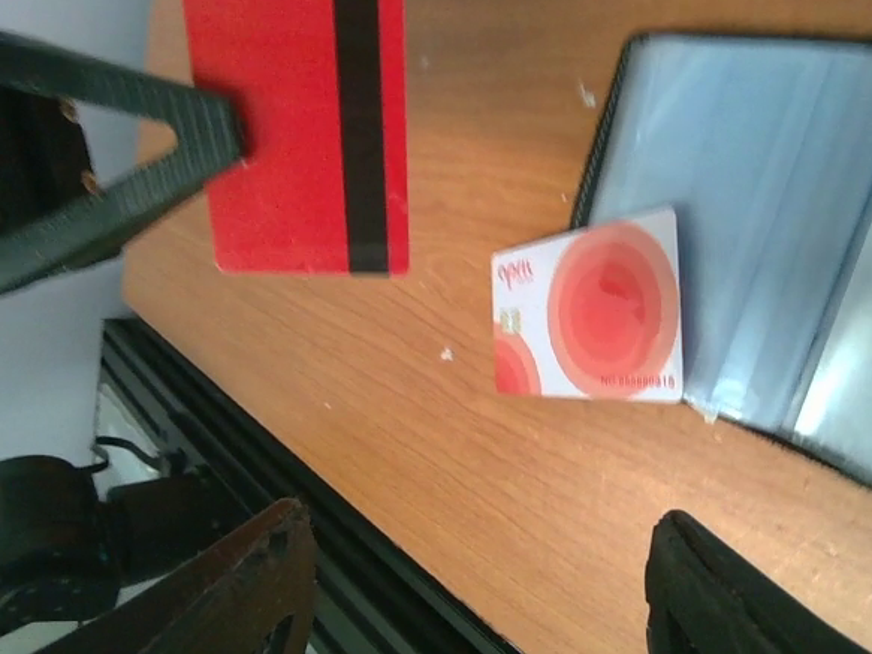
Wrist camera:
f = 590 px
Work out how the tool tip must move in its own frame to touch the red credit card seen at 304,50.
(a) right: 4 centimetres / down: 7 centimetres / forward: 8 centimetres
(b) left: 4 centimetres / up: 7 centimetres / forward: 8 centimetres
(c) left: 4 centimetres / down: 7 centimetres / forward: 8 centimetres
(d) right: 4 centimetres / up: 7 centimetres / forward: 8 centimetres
b
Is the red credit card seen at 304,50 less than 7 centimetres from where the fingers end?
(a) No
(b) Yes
a
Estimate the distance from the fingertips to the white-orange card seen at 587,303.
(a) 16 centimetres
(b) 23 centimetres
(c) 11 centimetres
c
